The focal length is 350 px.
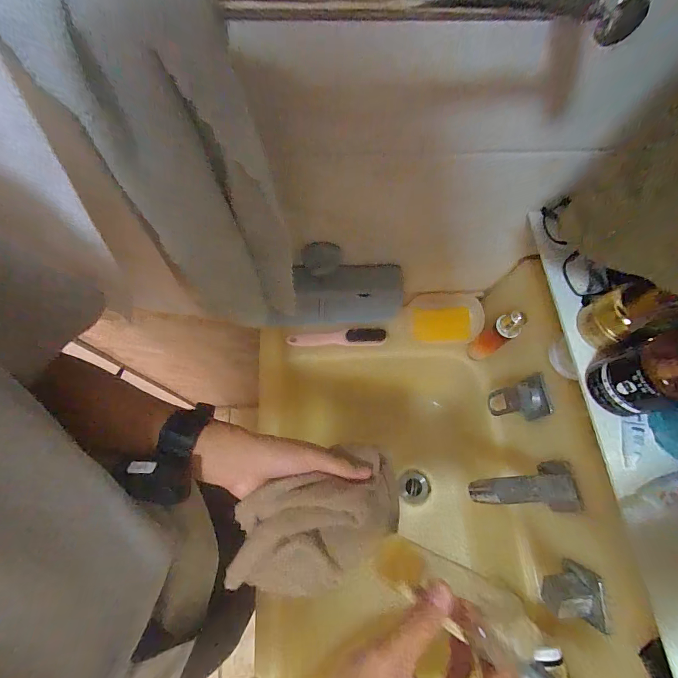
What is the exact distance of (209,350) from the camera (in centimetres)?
82.7

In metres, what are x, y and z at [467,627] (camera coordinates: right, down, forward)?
(0.084, 0.187, 0.226)

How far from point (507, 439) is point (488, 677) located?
0.456 m

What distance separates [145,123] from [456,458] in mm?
738

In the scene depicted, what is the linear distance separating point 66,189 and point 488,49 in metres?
0.336

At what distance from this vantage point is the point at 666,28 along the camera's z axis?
25.8 cm

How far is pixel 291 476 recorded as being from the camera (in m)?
0.338

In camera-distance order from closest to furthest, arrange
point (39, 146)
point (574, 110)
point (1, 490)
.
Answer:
point (1, 490) → point (39, 146) → point (574, 110)

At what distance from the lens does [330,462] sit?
1.144ft

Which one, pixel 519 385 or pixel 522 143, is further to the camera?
pixel 519 385

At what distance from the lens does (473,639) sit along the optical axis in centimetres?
22.3

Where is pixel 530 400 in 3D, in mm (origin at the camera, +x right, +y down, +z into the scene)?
(288, 93, 523)

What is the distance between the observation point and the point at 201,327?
72.1 centimetres

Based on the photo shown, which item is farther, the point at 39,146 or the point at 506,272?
the point at 506,272

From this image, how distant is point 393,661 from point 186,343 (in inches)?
27.90

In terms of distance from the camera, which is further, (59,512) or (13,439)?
(59,512)

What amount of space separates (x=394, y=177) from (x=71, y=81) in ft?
0.939

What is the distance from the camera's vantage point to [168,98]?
0.703 feet

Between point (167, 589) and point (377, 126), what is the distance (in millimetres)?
506

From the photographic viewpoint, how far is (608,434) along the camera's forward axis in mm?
357

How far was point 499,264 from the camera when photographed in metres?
0.553

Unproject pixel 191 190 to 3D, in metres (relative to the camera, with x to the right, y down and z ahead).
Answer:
(-0.118, -0.119, 0.280)

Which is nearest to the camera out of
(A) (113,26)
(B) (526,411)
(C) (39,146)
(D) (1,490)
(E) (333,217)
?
(A) (113,26)
